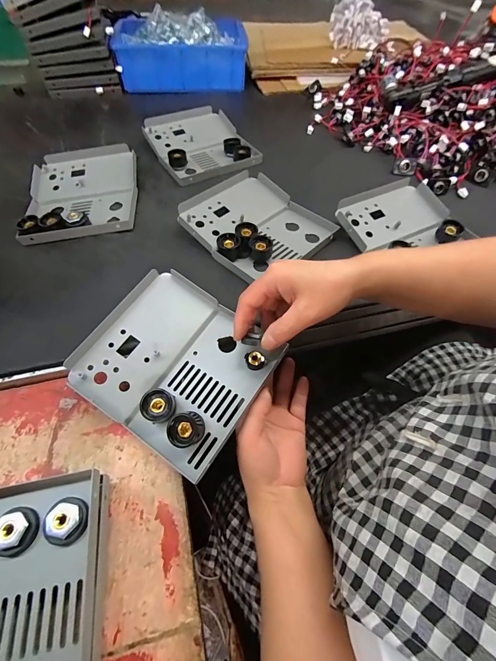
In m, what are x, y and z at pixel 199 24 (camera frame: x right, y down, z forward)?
(-0.110, -0.686, 0.706)

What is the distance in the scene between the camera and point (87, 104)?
2.349 feet

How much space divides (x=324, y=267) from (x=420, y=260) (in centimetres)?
8.1

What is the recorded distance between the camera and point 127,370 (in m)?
0.320

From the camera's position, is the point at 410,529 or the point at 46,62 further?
the point at 46,62

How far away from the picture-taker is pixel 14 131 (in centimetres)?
63.9

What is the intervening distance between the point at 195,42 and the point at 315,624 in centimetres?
99.4

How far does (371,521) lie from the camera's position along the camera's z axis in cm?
20.2

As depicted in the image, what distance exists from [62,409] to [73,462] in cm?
5.7

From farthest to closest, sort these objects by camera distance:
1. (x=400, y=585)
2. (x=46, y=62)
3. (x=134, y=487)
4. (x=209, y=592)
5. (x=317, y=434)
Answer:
1. (x=46, y=62)
2. (x=209, y=592)
3. (x=317, y=434)
4. (x=134, y=487)
5. (x=400, y=585)

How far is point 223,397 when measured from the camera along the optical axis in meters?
0.313

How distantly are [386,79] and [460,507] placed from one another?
0.740 m

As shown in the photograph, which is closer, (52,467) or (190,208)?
(52,467)

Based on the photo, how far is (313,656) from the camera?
8.21 inches

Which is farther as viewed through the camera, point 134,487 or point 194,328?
point 194,328

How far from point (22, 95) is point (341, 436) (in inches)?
39.35

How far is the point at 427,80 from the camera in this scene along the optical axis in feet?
1.982

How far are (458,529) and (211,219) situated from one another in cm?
40.7

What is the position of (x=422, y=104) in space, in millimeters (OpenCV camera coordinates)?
(331, -430, 599)

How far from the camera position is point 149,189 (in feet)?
1.621

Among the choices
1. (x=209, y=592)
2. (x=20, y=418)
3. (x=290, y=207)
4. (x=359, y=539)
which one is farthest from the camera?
(x=209, y=592)

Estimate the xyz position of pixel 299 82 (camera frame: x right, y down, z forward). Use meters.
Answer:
(0.123, -0.594, 0.754)

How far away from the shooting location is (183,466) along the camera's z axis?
0.941ft
